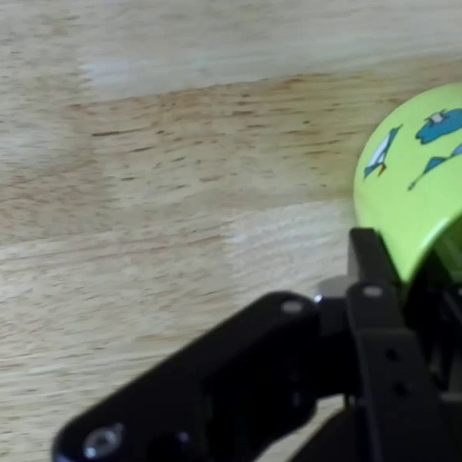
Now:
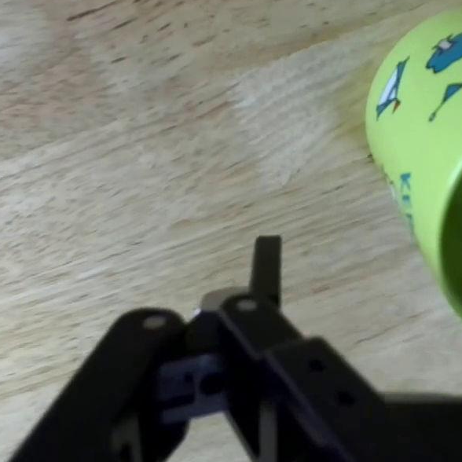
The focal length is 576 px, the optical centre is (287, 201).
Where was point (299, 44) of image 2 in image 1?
[296, 199]
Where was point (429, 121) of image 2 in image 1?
moved
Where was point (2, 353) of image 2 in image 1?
out of view
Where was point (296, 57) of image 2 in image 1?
[291, 209]
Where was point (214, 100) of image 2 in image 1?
[207, 231]
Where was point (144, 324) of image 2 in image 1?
on the gripper
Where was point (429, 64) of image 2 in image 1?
moved
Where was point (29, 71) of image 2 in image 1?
[42, 172]
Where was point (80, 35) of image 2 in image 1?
[99, 150]
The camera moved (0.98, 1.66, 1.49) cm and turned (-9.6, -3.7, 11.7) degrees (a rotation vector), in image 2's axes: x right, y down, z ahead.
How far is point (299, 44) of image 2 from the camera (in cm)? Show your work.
Match in image 1: (296, 199)
Lens distortion: small
Without the rotation = (296, 199) rotated by (9.6, 3.7, -11.7) degrees = (323, 96)
Shift in y = 96 - 44 = 52 px
Pixels from centre = 96 - 201 = -105 px
Depth = (focal length * move down - pixels from centre * move ahead) / shift = (576 * 1.66 - (-105) * 1.49) / 52 = (956.16 - (-156.45)) / 52 = 1112.61 / 52 = 21.4 cm
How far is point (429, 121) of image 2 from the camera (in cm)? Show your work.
Match in image 1: it moved, so can't triangulate
Depth: about 15.6 cm
